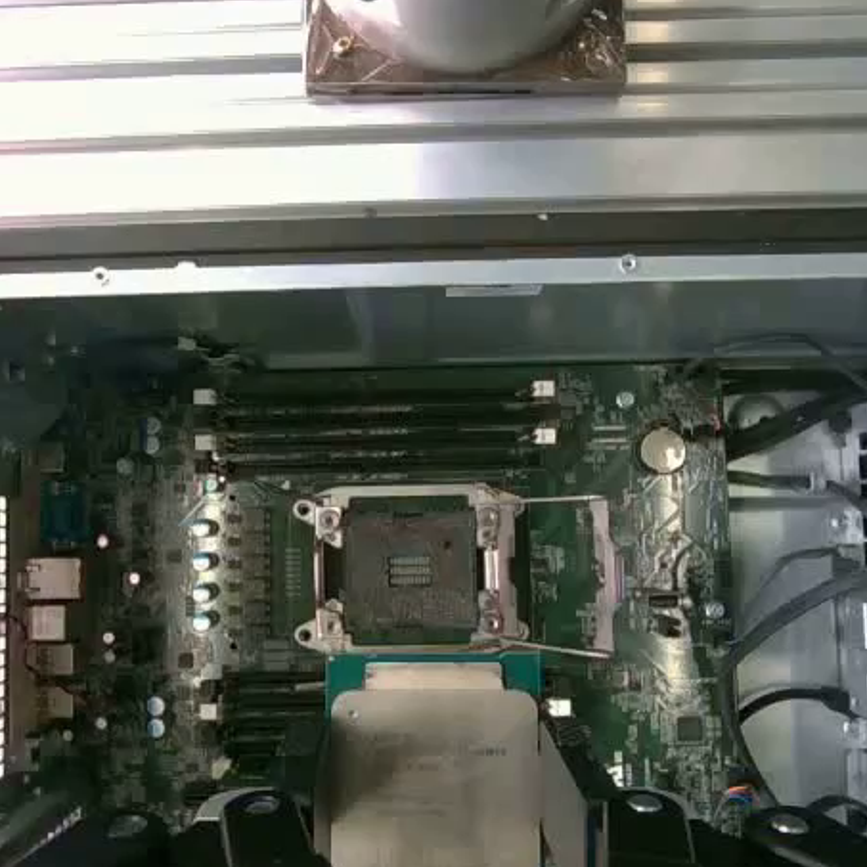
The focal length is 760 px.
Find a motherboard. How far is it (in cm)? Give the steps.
Pixel: (266, 525)
Opposite edges: (74, 599), (728, 580)
Size in the image = sqrt((728 - 74)^2 + (599 - 580)^2) = 654 px
Real size: about 28.4 cm
Depth = focal length * real size / size in the image = 760 * 28.4 / 654 = 33.0 cm
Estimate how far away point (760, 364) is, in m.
0.349
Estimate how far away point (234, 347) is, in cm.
32.3
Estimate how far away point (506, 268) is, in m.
0.197
